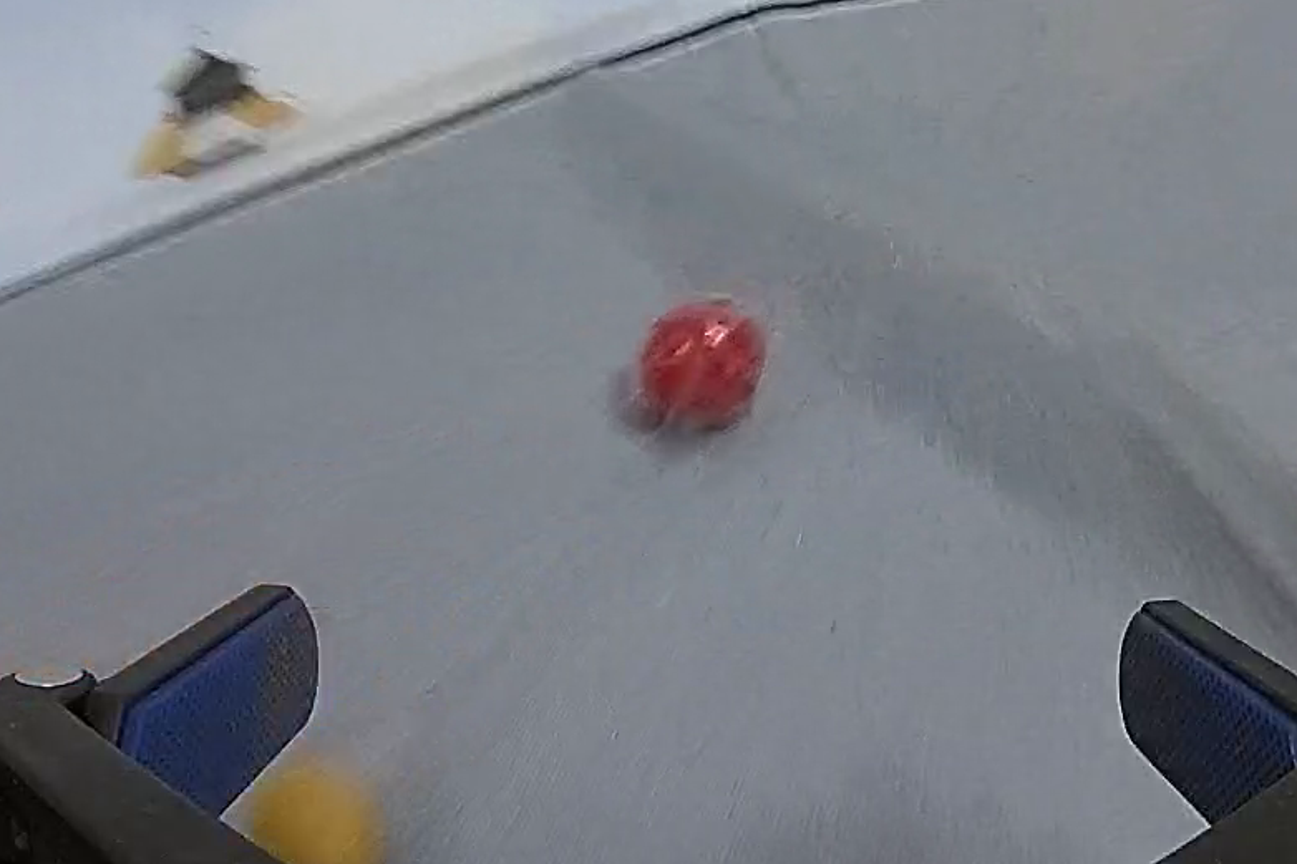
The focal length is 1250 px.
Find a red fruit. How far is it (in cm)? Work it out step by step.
Position in the image: (704, 367)
Edges: (637, 364), (763, 364)
Size in pixels = 763 - 637 = 126 px
Real size ~ 3.0 cm
Depth = focal length * real size / size in pixels = 1250 * 3.0 / 126 = 29.8 cm
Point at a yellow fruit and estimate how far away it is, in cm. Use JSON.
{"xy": [319, 828], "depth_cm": 20.7}
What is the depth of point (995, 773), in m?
0.216
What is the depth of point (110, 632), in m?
0.259
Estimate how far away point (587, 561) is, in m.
0.268
